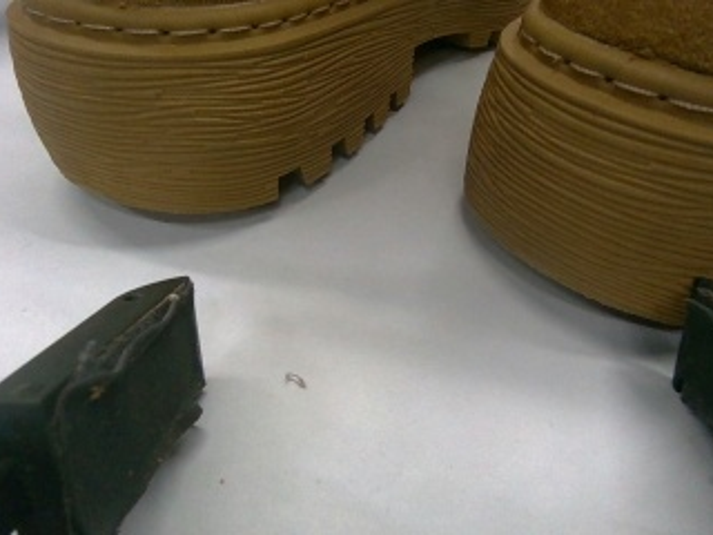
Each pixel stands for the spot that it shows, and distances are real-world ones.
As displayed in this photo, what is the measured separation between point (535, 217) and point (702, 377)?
0.043 meters

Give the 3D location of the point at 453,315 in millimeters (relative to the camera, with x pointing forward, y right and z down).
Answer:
(111, 23, 11)

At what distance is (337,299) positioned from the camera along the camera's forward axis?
11.5 centimetres

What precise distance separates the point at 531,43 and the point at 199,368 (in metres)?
0.090

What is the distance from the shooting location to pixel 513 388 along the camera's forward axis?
98 millimetres

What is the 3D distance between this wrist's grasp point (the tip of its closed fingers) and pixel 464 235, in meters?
0.027

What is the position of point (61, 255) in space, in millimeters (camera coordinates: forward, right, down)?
(129, -75, -3)

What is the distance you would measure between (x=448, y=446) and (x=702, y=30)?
0.275 feet

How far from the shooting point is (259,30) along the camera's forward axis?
0.107 meters

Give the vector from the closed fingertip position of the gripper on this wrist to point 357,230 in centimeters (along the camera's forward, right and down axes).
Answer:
(2.0, -1.7, -1.8)

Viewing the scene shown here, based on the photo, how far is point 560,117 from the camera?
3.54 inches

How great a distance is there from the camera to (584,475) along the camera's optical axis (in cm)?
8.5

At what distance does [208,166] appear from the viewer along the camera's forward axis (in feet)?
0.382

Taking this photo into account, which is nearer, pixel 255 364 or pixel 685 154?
pixel 685 154

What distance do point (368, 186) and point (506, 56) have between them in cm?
5.6

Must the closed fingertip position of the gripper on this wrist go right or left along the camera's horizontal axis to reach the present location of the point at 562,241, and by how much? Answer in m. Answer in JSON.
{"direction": "right", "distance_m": 0.026}

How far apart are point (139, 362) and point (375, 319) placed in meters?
0.055

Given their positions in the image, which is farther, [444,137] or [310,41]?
[444,137]

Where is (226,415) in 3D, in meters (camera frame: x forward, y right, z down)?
(0.097, -0.025, 0.029)

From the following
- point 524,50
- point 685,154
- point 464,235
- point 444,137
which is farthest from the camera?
point 444,137

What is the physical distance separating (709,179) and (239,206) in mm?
103

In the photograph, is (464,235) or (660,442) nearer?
(660,442)

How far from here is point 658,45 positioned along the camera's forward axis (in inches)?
3.09

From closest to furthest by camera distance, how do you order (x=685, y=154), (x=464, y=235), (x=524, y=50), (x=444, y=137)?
1. (x=685, y=154)
2. (x=524, y=50)
3. (x=464, y=235)
4. (x=444, y=137)

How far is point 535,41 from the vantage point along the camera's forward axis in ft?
0.315

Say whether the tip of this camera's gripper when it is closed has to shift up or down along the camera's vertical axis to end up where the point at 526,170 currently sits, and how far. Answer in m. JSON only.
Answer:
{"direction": "up", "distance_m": 0.029}

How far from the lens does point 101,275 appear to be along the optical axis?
0.123 meters
